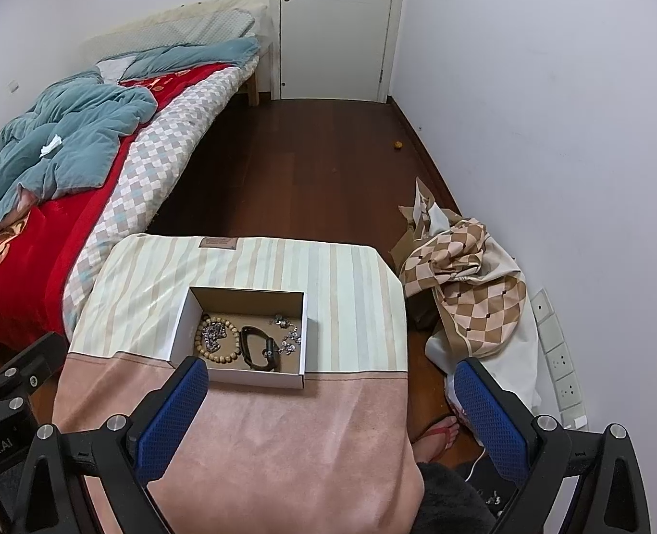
The camera sees the spot at pixel (254,178) at a depth of 141.0 cm.
From the look of it, the spot at pixel (557,142) is 58.2 cm from the camera.
The segment joining the spot at pixel (254,178) and the spot at pixel (445,515) has a length of 147.8 cm.
Comparing the spot at pixel (302,44) and the spot at pixel (362,394), the more distant object is the spot at pixel (302,44).
A string stretched from the spot at pixel (557,142) to the spot at pixel (302,44) would measure 192.5 cm.
